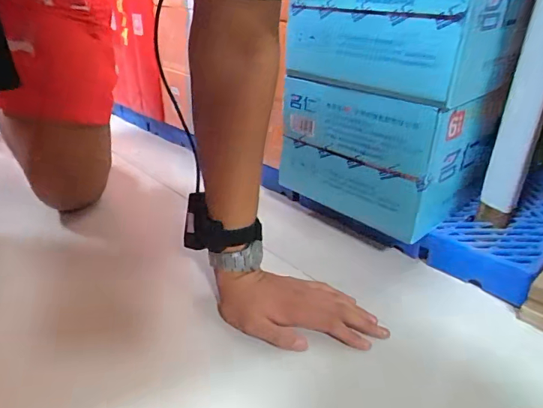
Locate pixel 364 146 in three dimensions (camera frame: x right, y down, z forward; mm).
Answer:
(115, -71, 529)

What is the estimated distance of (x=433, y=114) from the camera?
44.9 centimetres

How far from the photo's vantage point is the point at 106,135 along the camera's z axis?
675 millimetres

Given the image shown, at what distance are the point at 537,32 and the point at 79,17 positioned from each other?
1.839 ft

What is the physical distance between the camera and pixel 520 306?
1.552 feet

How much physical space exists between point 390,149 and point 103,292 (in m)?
0.45

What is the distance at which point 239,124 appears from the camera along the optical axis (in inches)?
16.13

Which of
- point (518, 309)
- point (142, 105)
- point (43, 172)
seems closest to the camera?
point (518, 309)

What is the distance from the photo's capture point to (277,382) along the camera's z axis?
1.556 feet

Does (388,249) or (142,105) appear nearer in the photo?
(388,249)

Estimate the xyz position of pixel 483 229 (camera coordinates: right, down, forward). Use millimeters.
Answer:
(270, 33, 543)

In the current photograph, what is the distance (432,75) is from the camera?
43.8 centimetres

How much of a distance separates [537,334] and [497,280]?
0.229 ft

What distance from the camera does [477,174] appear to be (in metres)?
0.55

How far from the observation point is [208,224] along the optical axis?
19.61 inches

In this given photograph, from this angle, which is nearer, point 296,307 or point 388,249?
point 296,307

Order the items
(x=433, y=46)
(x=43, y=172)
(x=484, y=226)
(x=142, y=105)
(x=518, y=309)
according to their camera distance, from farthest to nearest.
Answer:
(x=142, y=105)
(x=43, y=172)
(x=484, y=226)
(x=518, y=309)
(x=433, y=46)

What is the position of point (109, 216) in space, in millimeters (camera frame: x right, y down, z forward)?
(-332, 25, 871)

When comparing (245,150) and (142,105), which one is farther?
(142,105)

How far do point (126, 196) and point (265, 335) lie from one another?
0.55m

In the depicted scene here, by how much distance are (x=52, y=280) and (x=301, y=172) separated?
40.3cm

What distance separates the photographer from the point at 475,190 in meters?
0.56

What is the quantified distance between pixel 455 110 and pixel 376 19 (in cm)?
13.0
